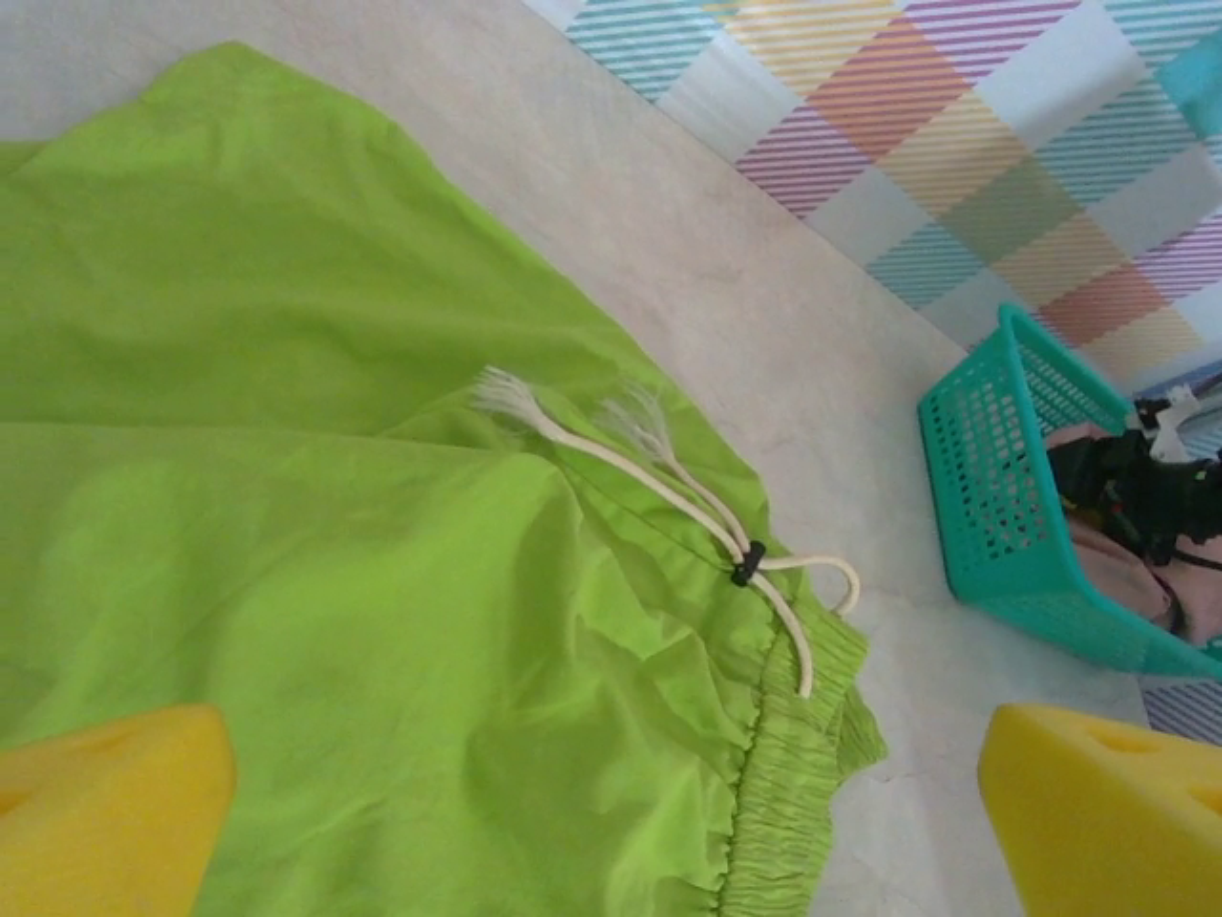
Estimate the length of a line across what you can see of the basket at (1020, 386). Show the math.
Real size ≈ 29.8 cm
Opposite edges: (986, 341), (1100, 663)
Apparent size = sqrt((1100 - 986)^2 + (663 - 341)^2) = 342 px
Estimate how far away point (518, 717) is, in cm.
27.1
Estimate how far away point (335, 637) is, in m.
0.236
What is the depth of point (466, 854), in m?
0.254
